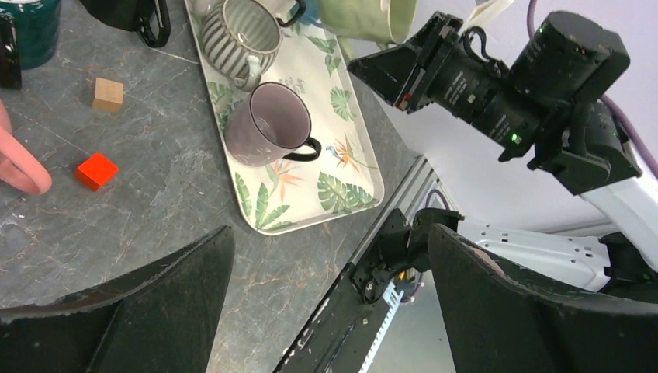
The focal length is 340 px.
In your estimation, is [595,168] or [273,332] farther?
[273,332]

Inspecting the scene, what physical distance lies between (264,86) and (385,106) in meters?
0.396

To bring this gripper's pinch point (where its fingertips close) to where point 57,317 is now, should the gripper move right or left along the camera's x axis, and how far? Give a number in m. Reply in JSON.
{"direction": "left", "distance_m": 0.043}

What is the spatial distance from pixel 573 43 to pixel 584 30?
2.5 cm

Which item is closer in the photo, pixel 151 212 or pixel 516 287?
pixel 516 287

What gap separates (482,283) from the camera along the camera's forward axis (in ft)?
0.307

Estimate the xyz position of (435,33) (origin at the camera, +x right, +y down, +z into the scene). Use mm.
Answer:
(95, -144, 312)

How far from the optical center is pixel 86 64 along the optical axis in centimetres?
36.5

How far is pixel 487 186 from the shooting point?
2.559 feet

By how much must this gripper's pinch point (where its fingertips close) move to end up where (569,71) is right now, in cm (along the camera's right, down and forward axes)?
(18.4, -10.8, 10.7)

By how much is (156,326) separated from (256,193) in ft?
1.261

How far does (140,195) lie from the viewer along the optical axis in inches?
14.39

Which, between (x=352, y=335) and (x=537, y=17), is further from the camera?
(x=537, y=17)

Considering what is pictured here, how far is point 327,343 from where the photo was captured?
1.548ft

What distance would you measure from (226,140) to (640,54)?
642 mm

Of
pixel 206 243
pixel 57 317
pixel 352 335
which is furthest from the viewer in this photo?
pixel 352 335

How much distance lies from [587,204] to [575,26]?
1.908ft

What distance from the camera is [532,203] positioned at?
2.463 ft

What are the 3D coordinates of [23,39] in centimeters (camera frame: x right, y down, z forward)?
(-27.3, -13.0, 29.2)

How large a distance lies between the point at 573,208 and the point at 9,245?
90.0 cm

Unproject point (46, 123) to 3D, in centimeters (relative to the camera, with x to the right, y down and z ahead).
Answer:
(-28.3, -6.3, 32.7)

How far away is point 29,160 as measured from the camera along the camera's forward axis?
0.842 ft

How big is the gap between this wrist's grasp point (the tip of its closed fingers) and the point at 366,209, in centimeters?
46.8

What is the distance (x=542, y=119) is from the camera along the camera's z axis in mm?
298

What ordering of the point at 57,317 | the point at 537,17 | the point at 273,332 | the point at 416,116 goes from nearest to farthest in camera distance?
the point at 57,317
the point at 273,332
the point at 537,17
the point at 416,116

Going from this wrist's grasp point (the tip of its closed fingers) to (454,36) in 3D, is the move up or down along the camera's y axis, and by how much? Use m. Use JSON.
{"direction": "up", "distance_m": 0.154}

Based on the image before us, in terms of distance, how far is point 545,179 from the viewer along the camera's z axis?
2.318 ft
